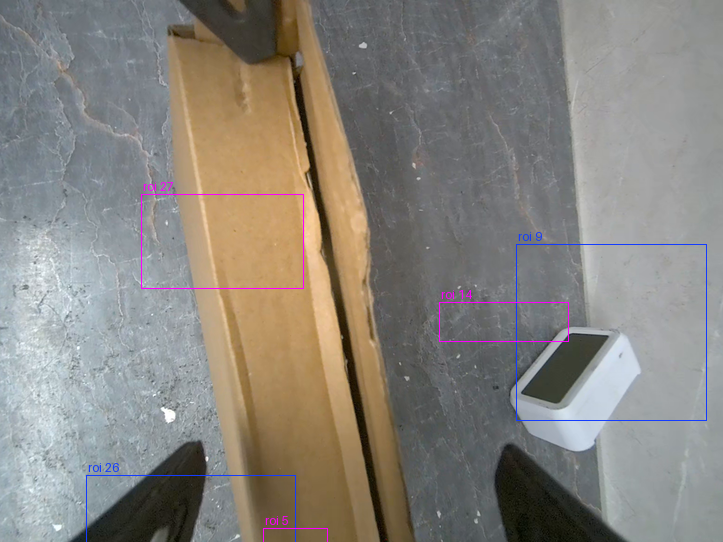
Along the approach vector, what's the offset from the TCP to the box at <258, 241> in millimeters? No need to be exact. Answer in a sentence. Counting only the direction the gripper points, the box at <258, 241> is ahead of the jaw tips by 50mm.
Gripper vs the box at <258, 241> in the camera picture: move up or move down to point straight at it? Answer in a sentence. In my own camera frame, to point at the box at <258, 241> I have to go up.
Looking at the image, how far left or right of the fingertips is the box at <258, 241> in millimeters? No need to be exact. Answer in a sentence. Centering the tool tip on the box at <258, 241> calls for a sideways translation of 33mm to the left.
